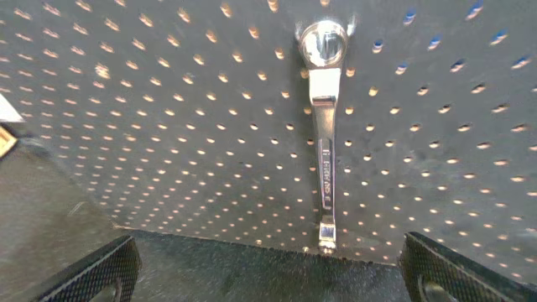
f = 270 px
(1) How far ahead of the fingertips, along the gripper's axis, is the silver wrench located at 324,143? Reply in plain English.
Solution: The remaining forward travel before the fingers are even with the silver wrench located at 324,143 is 88mm.
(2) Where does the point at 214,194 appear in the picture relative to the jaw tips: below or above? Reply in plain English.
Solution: The point at 214,194 appears above the jaw tips in the picture.
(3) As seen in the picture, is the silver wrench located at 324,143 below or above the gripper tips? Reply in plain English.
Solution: The silver wrench located at 324,143 appears above the gripper tips in the picture.
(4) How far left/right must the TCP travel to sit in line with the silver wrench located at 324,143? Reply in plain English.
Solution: The sideways correction needed to align the end effector with the silver wrench located at 324,143 is 33mm right.
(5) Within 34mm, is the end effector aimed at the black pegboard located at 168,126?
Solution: No.
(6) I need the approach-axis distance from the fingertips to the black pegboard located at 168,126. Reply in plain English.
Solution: The axial distance from the jaws to the black pegboard located at 168,126 is 129mm.
